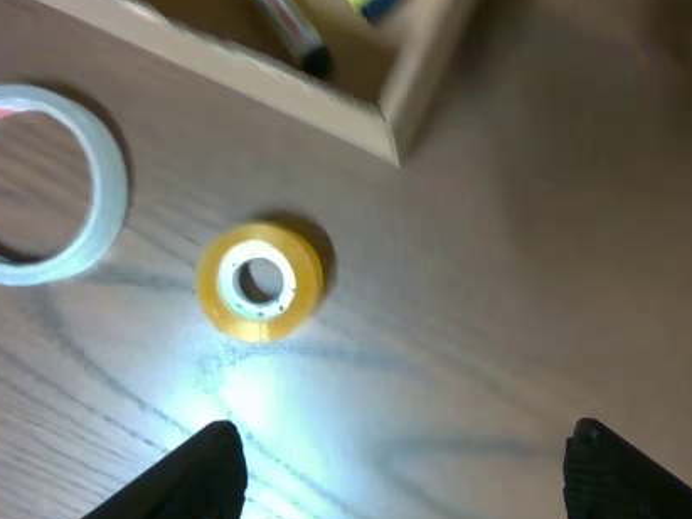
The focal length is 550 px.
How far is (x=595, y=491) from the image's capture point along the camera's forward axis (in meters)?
0.08

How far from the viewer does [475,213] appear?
257 mm

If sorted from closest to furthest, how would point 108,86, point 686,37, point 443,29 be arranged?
point 443,29 < point 686,37 < point 108,86

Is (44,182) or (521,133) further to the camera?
(44,182)

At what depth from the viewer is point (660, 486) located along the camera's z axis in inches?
2.52

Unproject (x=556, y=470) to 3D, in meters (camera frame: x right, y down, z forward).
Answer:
(0.104, 0.104, 0.258)

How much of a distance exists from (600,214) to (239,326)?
0.18 metres

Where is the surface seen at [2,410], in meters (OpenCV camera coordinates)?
(-0.171, 0.076, 0.291)

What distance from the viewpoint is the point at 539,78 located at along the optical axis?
25.0 cm

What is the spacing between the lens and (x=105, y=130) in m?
0.27

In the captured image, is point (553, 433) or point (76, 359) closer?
point (553, 433)

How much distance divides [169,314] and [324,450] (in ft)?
0.33

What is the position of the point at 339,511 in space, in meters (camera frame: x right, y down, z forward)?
(-0.003, 0.126, 0.272)

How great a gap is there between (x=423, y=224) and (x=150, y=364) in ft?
0.49

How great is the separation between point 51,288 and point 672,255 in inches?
11.94

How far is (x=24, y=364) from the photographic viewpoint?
288mm

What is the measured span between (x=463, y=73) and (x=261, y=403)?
0.19 metres

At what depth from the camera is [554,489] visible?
0.26 meters

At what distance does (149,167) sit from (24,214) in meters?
0.07

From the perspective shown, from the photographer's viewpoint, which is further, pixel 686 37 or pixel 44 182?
pixel 44 182

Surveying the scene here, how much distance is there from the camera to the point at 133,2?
0.17 meters

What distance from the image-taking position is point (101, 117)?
0.906 feet

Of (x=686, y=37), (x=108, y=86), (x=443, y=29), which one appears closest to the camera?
(x=443, y=29)
